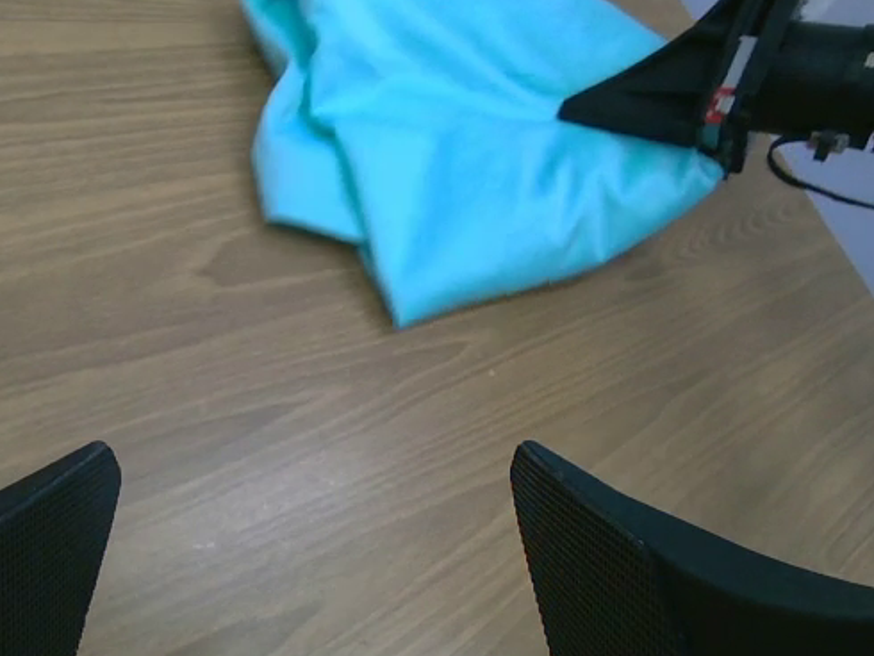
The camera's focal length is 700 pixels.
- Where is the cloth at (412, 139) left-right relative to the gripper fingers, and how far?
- 4.5 centimeters right
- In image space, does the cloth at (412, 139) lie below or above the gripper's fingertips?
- Above
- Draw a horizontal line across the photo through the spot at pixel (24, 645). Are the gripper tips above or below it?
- Above
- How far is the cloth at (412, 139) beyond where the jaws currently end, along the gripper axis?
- About 24.8 centimeters
